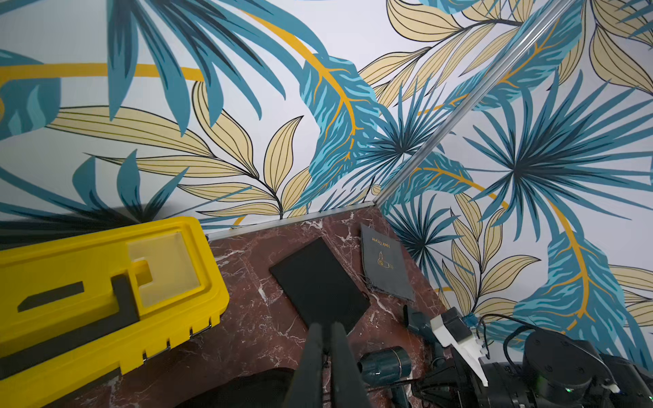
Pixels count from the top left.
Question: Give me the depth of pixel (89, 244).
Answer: about 30.2 centimetres

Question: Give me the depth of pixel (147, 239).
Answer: about 33.9 centimetres

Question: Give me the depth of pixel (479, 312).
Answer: about 84.8 centimetres

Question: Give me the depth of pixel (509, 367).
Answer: about 33.3 centimetres

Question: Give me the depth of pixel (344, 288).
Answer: about 67.7 centimetres

